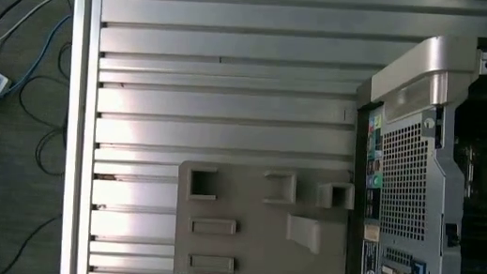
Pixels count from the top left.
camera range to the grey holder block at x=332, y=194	45.6 centimeters
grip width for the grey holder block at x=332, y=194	4.3 centimeters
